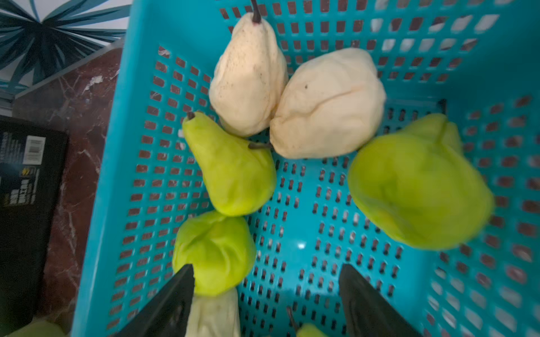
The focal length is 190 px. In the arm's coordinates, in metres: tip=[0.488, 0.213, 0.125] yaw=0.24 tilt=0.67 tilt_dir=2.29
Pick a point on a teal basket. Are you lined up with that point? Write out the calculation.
Teal basket: pixel (304, 222)
Where the gripper would land if lowered vertically: (300, 234)
Offset right in the image ≈ 0.005 m
Offset up in the image ≈ 0.011 m
Image right, in the arm's axes = (cos(yaw), sin(yaw)) = (cos(0.24), sin(0.24)) = (0.971, 0.238)
Image up, in the arm's axes = (-sin(yaw), cos(yaw)) = (-0.238, 0.971)
Move = offset right · image right + offset up · image up = 0.005 · (0.971, 0.238) + 0.011 · (-0.238, 0.971) = (0.002, 0.012) m
Target = tip + move = (0.488, 0.213) + (0.002, 0.012) = (0.490, 0.225) m
Length of the move = √(0.002² + 0.012²) = 0.012 m
Lined up (within 0.02 m)? 0.012 < 0.02, so yes
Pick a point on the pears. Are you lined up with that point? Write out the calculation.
Pears: pixel (230, 172)
Where the gripper would land if lowered vertically: (300, 234)
Offset right in the image ≈ -0.041 m
Offset up in the image ≈ 0.051 m
Image right, in the arm's axes = (cos(yaw), sin(yaw)) = (cos(0.24), sin(0.24)) = (0.971, 0.238)
Image up, in the arm's axes = (-sin(yaw), cos(yaw)) = (-0.238, 0.971)
Move = offset right · image right + offset up · image up = -0.041 · (0.971, 0.238) + 0.051 · (-0.238, 0.971) = (-0.052, 0.040) m
Target = tip + move = (0.488, 0.213) + (-0.052, 0.040) = (0.436, 0.253) m
Length of the move = √((-0.052)² + 0.040²) = 0.066 m
Lined up (within 0.02 m)? 0.066 ≥ 0.02, so no
